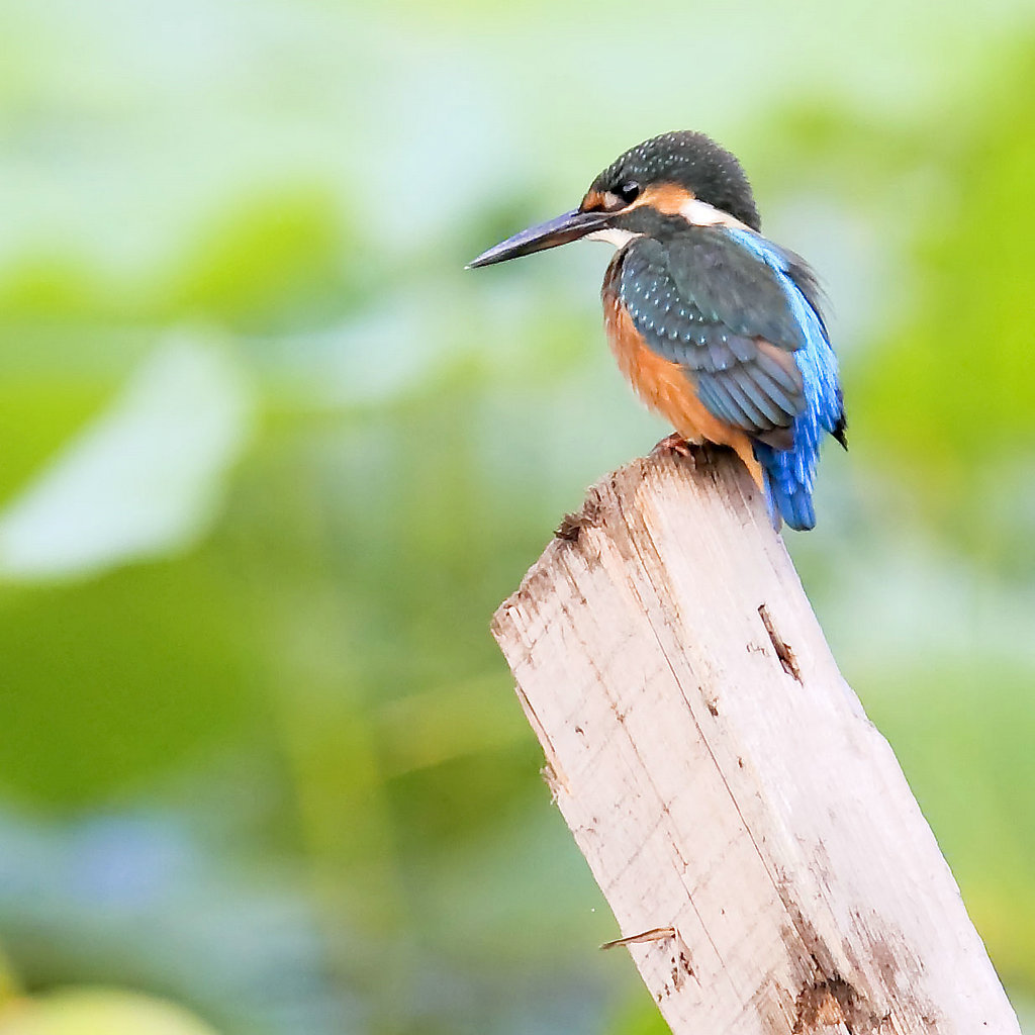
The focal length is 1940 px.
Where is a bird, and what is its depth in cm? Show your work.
Pixel: (710, 310)
Endpoints: (614, 162), (813, 525)
Apparent size = sqrt((813 - 614)^2 + (525 - 162)^2) = 414 px
Real size ≈ 12.2 cm
Distance from the camera = focal length * real size / apparent size = 1940 * 12.2 / 414 = 57.2 cm
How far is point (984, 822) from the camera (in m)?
0.717
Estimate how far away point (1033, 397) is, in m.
0.736
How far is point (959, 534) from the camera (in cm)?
72.9
